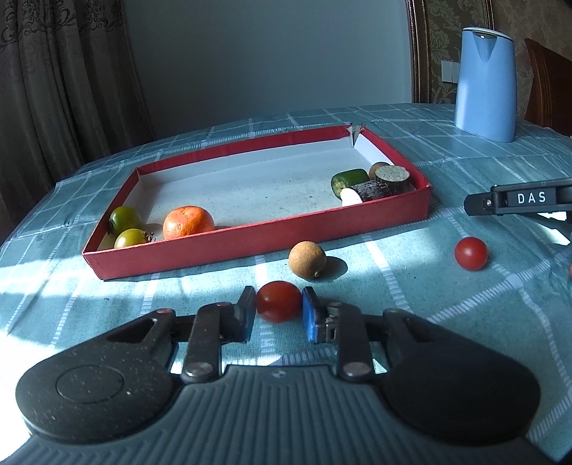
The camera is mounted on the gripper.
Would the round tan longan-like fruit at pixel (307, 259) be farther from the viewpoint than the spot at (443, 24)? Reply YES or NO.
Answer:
NO
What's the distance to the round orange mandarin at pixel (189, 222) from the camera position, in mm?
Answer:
202 millimeters
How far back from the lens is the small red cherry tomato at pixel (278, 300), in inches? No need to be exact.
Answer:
5 inches
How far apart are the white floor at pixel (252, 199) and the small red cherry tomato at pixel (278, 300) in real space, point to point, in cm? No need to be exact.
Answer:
16 centimeters
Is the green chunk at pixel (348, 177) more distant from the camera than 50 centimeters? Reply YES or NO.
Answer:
NO
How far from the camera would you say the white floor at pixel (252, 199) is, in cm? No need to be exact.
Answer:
28 centimeters
